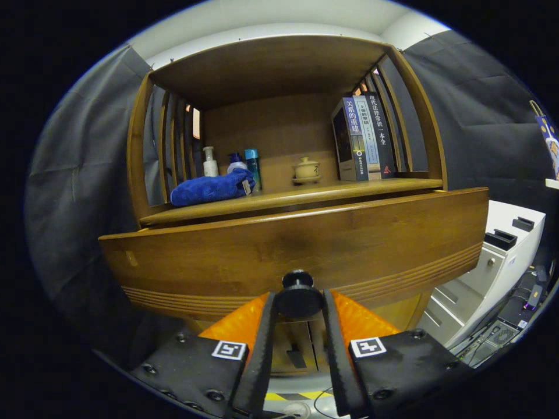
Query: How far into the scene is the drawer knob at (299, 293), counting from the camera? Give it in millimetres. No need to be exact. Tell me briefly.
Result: Looking through the camera, the drawer knob at (299, 293) is about 124 mm away.
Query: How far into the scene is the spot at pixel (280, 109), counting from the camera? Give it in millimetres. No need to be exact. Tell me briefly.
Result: Looking through the camera, the spot at pixel (280, 109) is about 616 mm away.
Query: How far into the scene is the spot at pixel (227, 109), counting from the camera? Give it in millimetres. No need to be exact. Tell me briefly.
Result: Looking through the camera, the spot at pixel (227, 109) is about 623 mm away.
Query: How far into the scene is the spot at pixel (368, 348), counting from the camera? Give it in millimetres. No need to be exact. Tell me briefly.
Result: Looking through the camera, the spot at pixel (368, 348) is about 55 mm away.
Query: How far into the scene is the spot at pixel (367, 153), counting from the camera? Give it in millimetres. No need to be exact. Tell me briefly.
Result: Looking through the camera, the spot at pixel (367, 153) is about 424 mm away.
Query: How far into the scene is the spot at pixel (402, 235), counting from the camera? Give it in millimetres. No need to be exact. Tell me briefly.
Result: Looking through the camera, the spot at pixel (402, 235) is about 144 mm away.
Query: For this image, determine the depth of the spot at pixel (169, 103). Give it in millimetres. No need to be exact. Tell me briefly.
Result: The estimated depth of the spot at pixel (169, 103) from the camera is 395 mm.
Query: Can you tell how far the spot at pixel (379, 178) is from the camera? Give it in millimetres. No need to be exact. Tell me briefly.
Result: Relative to the camera, the spot at pixel (379, 178) sits at a depth of 430 mm.
